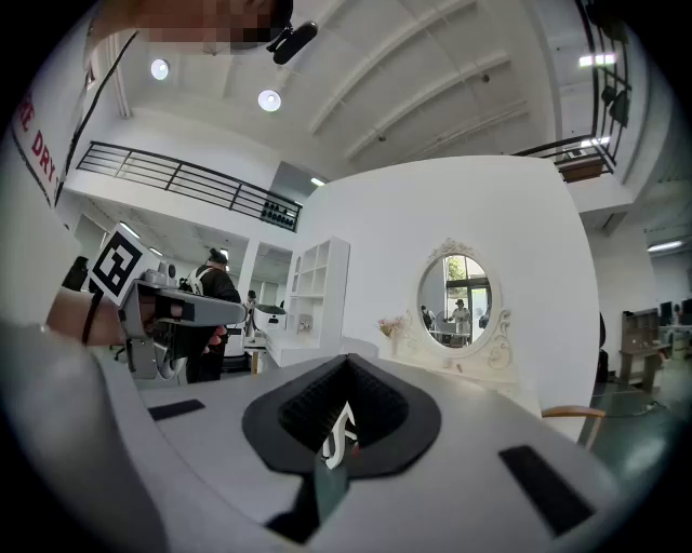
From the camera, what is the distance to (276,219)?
3.740m

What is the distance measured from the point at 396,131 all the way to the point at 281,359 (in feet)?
18.097

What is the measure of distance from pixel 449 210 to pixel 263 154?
512.0 centimetres

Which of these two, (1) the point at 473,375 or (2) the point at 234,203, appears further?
(2) the point at 234,203

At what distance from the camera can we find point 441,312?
94.6cm

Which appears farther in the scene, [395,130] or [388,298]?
[395,130]

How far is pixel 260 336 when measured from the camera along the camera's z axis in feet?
6.829

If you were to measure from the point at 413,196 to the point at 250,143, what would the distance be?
16.584ft

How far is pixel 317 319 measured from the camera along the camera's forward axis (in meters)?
2.083

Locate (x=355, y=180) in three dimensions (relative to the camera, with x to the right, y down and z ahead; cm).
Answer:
(10.6, -135.8, 215.3)

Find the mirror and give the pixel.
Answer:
[457,297]

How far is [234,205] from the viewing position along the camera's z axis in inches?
122.92

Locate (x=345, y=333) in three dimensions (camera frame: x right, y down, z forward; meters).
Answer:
(-0.024, 0.594, 1.614)

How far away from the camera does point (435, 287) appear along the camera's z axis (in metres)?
1.016

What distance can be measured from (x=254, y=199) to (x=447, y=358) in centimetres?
454.5

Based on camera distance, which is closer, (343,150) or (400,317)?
(400,317)

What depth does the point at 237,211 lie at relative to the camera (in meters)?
3.071

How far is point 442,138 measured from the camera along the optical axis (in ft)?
10.822
